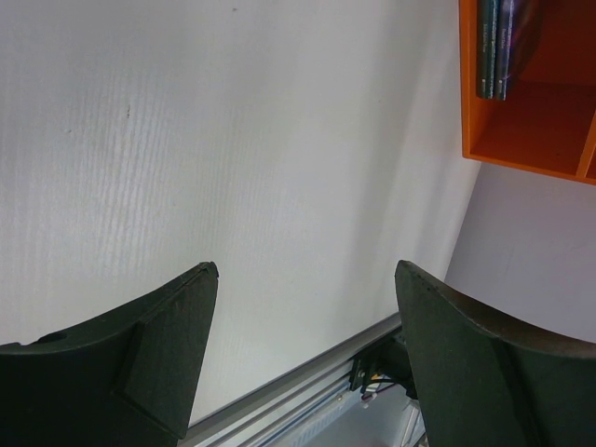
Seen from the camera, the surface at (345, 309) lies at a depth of 504 millimetres.
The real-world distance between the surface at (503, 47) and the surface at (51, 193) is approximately 568 millimetres.
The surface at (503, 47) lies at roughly 504 millimetres from the camera.
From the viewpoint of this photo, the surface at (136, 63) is 203 millimetres away.
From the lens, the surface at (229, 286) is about 318 millimetres away.
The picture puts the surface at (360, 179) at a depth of 425 millimetres.
